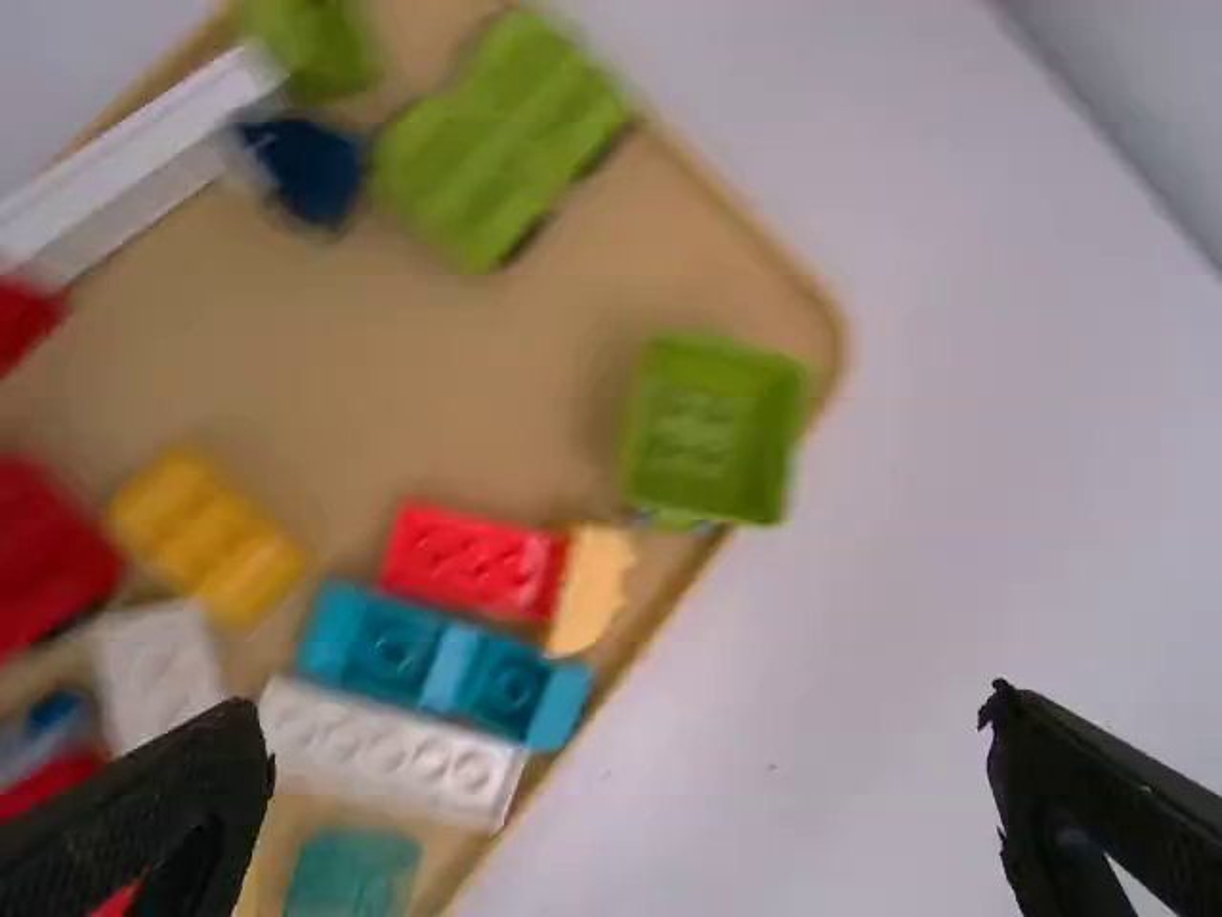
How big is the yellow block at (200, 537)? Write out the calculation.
Actual span ≈ 6.2 cm
Edge pixels: (135, 478), (273, 602)
Span in the image = √((273 − 135)² + (602 − 478)²) = 186 px
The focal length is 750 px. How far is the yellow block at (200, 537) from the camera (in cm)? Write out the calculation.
Depth = focal length × actual span / span in the image = 750 × 6.2 / 186 = 25.0 cm
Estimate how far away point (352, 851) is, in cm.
27.2
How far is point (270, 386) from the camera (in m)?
0.272
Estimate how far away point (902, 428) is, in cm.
34.8
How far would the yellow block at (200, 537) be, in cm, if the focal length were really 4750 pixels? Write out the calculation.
Depth = focal length × actual span / span in the image = 4750 × 6.2 / 186 = 158.3 cm
